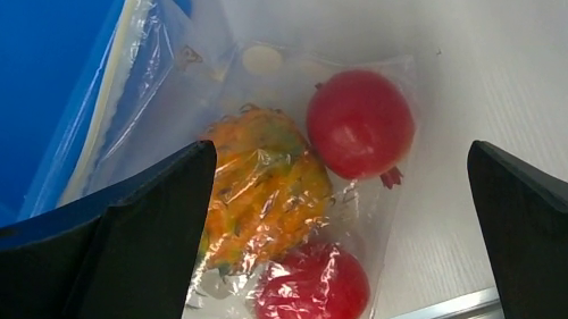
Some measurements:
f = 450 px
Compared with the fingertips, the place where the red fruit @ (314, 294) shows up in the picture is lower.
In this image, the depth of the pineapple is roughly 0.271 meters.
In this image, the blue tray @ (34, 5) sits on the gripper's left.
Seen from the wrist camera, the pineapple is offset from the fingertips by 0.043 meters to the left.
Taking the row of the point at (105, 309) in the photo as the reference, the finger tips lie above it.
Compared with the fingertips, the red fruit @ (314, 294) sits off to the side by 0.019 meters to the left.
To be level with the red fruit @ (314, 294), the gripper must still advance 0.006 meters.
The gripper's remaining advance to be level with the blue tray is 0.238 meters.
